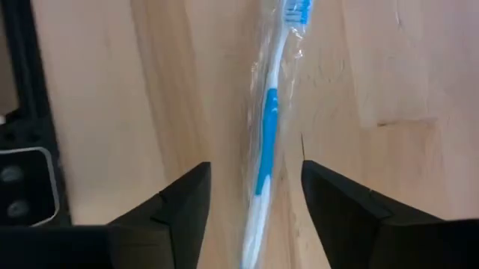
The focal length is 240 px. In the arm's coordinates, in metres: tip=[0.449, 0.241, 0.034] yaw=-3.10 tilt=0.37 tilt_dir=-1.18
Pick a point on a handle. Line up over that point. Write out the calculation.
Handle: at (270, 114)
Where the gripper would land: (263, 162)
Offset right in the picture ≈ 0.003 m
Offset up in the picture ≈ 0.028 m
Picture right, in the arm's axes = (cos(yaw), sin(yaw)) = (cos(-3.10), sin(-3.10)) = (-0.999, -0.042)
Picture up, in the arm's axes = (-sin(yaw), cos(yaw)) = (0.042, -0.999)
Move = offset right × picture right + offset up × picture up = 0.003 × (-0.999, -0.042) + 0.028 × (0.042, -0.999) = (-0.002, -0.028) m
New position = tip + move = (0.449, 0.241) + (-0.002, -0.028) = (0.447, 0.213) m
Distance to move = √((-0.002)² + (-0.028)²) = 0.028 m
Lined up before moving (within 0.02 m)? 0.028 ≥ 0.02, so no
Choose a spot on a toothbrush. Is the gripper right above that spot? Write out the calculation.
Toothbrush: at (251, 249)
Where the gripper would land: (263, 162)
Offset right in the picture ≈ -0.007 m
Offset up in the picture ≈ -0.056 m
Picture right, in the arm's axes = (cos(yaw), sin(yaw)) = (cos(-3.10), sin(-3.10)) = (-0.999, -0.042)
Picture up, in the arm's axes = (-sin(yaw), cos(yaw)) = (0.042, -0.999)
Move = offset right × picture right + offset up × picture up = -0.007 × (-0.999, -0.042) + (-0.056) × (0.042, -0.999) = (0.005, 0.056) m
New position = tip + move = (0.449, 0.241) + (0.005, 0.056) = (0.454, 0.297) m
Distance to move = √(0.005² + 0.056²) = 0.056 m
Lined up (within 0.02 m)? 0.056 ≥ 0.02, so no
